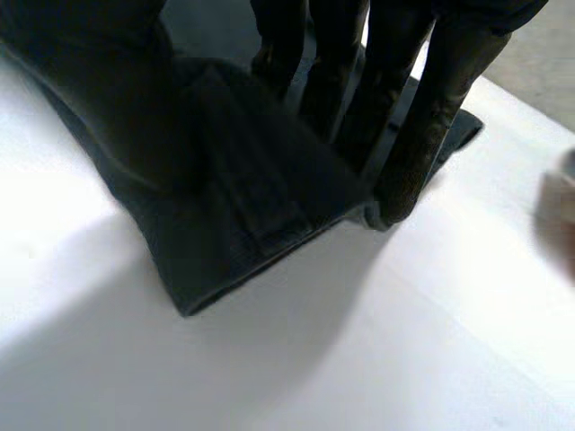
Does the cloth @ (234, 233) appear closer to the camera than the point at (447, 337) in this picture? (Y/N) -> Y.
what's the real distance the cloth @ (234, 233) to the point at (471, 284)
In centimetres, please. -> 13 centimeters.
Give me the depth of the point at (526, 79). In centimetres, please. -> 54 centimeters.
